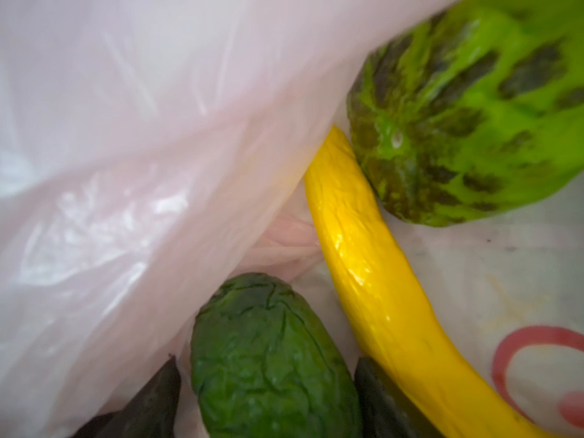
(1) Against the banana near (379, 273), is the avocado near (273, 360) positioned right or left in this shot?
1. left
2. right
Solution: 1.
(2) In the image, should the lime-green ball near (493, 113) move up or down to reach the banana near (379, 273)?
1. up
2. down
Solution: 2.
(3) Gripper needs to line up with the lime-green ball near (493, 113). Right or left?
1. left
2. right
Solution: 2.
(4) which vertical way in the frame should the gripper move to stay clear of the avocado near (273, 360)?
1. up
2. down
Solution: 2.
(5) relative to the camera, is the banana near (379, 273) farther or closer than the lime-green ball near (493, 113)?
1. closer
2. farther
Solution: 2.
